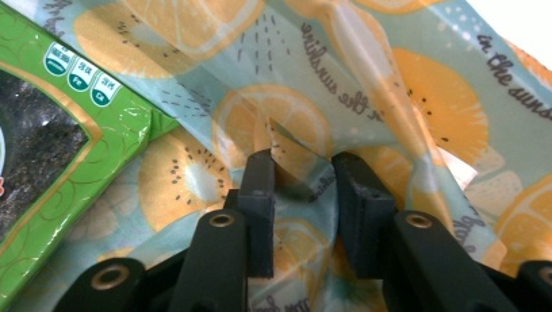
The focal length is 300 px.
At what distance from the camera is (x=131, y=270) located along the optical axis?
2.31 inches

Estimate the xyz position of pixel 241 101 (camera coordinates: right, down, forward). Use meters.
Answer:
(-0.010, -0.016, 0.085)

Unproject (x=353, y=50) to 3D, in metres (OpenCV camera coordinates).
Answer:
(0.018, -0.025, 0.069)

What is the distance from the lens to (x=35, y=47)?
100 millimetres

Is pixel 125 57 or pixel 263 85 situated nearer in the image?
pixel 263 85

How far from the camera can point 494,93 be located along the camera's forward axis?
0.250 ft

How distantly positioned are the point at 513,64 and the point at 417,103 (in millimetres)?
27

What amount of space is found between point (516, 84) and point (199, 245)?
0.09 metres

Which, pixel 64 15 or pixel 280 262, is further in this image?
pixel 64 15

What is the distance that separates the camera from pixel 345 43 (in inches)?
2.72

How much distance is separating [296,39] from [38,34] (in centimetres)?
9.1

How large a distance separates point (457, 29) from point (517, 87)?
0.068ft

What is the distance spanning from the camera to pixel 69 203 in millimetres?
91

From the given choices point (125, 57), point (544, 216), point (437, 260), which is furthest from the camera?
point (125, 57)

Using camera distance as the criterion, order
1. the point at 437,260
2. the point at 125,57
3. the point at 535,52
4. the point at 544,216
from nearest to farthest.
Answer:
1. the point at 437,260
2. the point at 544,216
3. the point at 125,57
4. the point at 535,52

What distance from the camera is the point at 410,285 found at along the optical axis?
2.27 inches

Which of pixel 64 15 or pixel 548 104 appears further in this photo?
pixel 64 15

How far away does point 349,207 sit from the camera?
0.08 metres

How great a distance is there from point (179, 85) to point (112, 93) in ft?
0.07

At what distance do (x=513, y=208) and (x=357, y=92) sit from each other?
0.179 feet

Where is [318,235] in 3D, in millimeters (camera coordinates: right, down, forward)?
(11, 21, 78)

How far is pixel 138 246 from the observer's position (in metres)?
0.09

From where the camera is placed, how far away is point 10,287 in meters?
0.09
